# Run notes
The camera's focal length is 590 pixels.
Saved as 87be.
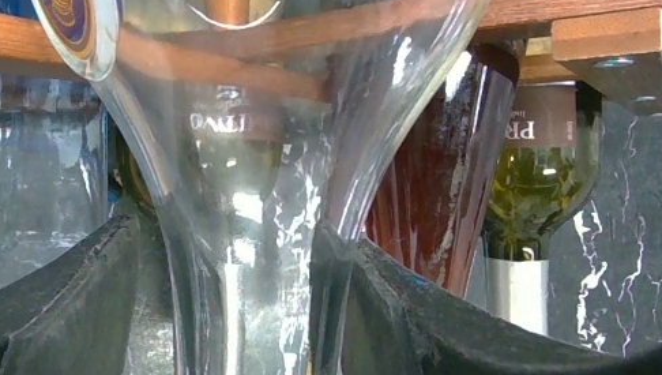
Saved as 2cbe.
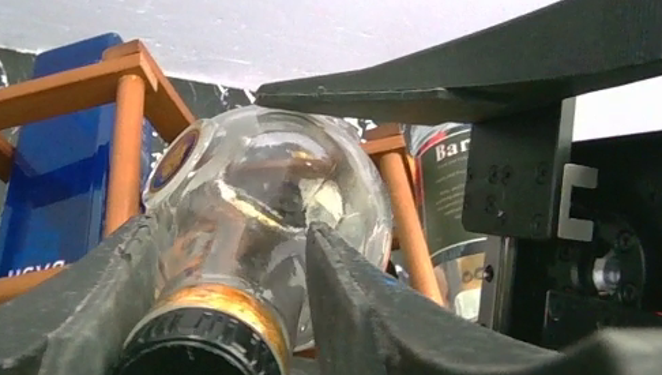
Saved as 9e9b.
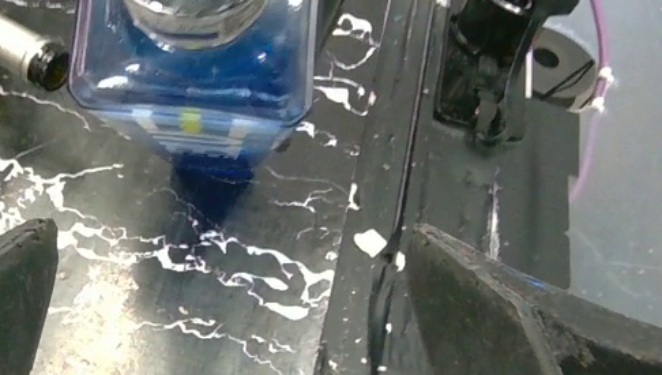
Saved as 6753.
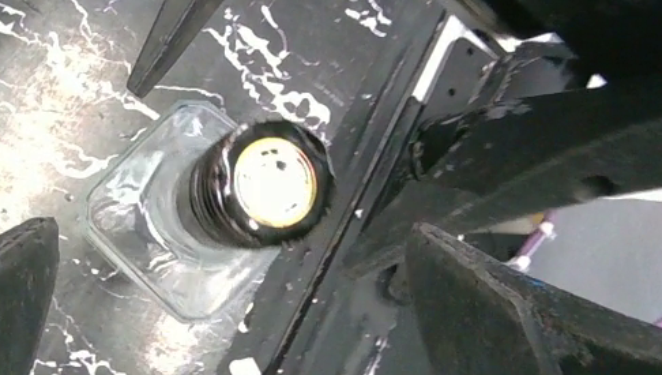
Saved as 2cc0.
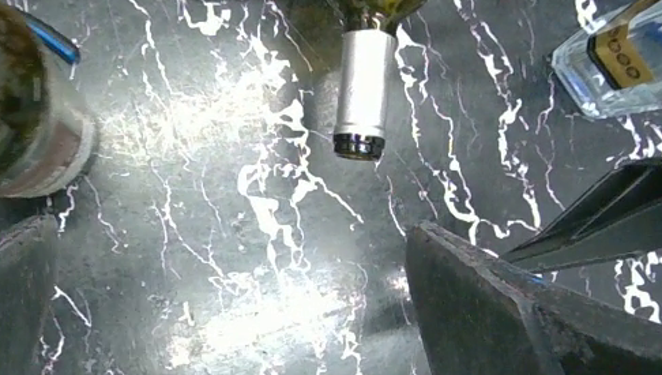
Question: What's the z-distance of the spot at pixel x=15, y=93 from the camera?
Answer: 7.2 inches.

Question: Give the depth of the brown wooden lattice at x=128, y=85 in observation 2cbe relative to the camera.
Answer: 10.1 inches.

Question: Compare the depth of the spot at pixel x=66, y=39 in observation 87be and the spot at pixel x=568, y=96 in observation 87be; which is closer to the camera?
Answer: The spot at pixel x=66, y=39 in observation 87be.

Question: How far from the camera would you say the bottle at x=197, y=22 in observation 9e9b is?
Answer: 4.2 inches.

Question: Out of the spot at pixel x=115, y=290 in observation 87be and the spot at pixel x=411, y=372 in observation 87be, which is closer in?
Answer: The spot at pixel x=411, y=372 in observation 87be.

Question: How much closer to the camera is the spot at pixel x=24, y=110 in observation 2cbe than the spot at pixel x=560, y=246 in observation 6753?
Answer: 10.0 inches.

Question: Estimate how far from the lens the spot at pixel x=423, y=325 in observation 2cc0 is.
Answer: 5.7 inches.

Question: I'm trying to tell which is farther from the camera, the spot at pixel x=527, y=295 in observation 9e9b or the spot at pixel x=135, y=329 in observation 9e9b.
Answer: The spot at pixel x=135, y=329 in observation 9e9b.

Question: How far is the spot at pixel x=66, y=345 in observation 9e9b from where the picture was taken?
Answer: 12.8 inches.

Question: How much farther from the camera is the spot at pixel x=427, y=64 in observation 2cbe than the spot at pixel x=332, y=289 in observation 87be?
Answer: 2.0 inches.

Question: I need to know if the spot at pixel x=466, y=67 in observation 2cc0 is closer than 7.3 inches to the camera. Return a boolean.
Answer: False

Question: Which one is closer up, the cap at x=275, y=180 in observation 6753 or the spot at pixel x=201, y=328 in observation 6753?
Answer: The cap at x=275, y=180 in observation 6753.

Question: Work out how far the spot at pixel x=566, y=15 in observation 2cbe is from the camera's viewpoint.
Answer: 5.7 inches.

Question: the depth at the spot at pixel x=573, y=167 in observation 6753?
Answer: 5.8 inches.

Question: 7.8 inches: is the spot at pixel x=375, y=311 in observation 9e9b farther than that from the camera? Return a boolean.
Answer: True

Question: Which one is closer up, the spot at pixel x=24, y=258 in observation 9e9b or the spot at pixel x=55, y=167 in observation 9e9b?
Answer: The spot at pixel x=24, y=258 in observation 9e9b.

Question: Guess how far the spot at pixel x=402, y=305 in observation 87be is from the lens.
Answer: 3.7 inches.

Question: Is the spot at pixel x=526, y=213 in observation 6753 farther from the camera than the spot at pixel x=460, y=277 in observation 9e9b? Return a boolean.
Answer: True

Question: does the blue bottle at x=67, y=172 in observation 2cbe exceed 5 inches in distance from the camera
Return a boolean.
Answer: True

